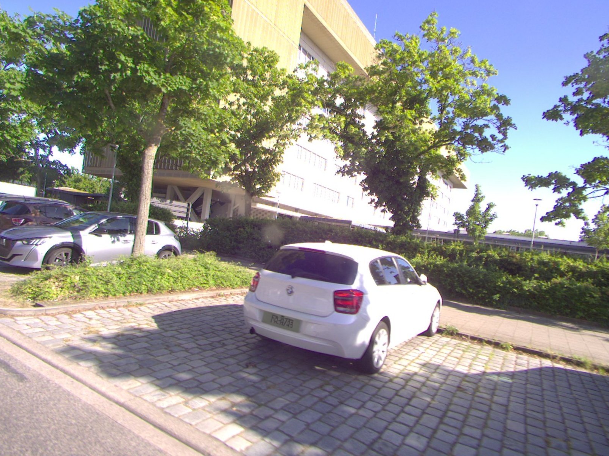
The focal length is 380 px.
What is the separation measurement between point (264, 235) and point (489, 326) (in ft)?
30.2

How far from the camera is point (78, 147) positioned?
23807 millimetres

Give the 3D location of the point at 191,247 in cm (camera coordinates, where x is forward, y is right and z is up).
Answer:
(1687, -501, -83)

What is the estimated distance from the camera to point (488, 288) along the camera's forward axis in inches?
400

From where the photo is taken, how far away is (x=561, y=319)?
9227 millimetres

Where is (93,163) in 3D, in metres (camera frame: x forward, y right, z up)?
(40.92, -22.37, 6.54)

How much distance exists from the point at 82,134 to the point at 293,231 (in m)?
8.11

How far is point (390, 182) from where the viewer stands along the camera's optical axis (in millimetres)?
13379

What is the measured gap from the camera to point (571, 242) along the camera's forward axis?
52298 mm

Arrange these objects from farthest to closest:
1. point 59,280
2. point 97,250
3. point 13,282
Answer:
1. point 97,250
2. point 13,282
3. point 59,280

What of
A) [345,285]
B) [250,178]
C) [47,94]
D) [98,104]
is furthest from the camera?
[250,178]

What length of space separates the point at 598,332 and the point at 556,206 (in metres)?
6.02

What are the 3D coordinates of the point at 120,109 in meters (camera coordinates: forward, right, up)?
(7.15, -3.42, 2.12)

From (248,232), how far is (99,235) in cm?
693

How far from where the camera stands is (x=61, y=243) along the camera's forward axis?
8.03 metres

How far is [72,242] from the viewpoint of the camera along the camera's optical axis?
818cm

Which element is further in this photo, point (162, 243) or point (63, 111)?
point (162, 243)

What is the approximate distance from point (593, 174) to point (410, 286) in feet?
33.9

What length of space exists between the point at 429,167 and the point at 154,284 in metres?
9.71

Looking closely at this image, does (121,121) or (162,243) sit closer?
(121,121)

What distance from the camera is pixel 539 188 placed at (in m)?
12.9

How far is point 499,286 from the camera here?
32.8ft

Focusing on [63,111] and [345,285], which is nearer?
[345,285]
